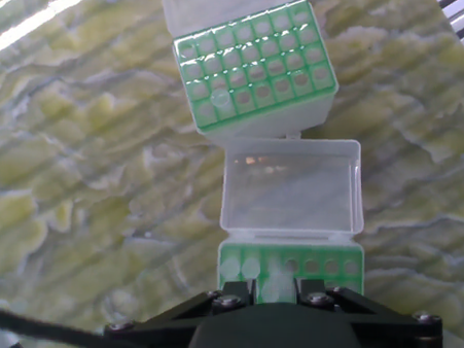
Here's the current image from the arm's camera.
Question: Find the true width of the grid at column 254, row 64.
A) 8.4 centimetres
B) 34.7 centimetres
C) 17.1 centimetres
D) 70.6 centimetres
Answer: A

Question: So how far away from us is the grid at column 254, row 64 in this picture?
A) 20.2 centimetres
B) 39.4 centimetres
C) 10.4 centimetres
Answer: B

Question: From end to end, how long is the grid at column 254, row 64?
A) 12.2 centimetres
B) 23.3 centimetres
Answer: A

